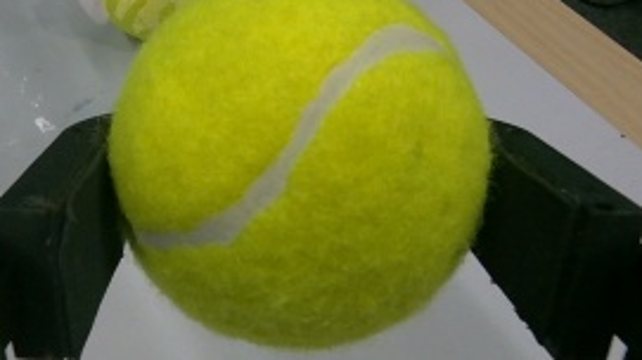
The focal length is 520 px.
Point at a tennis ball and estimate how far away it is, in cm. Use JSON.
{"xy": [299, 136], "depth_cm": 6.7}
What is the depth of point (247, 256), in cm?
6.9
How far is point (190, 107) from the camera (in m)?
0.071
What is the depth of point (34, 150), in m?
0.261
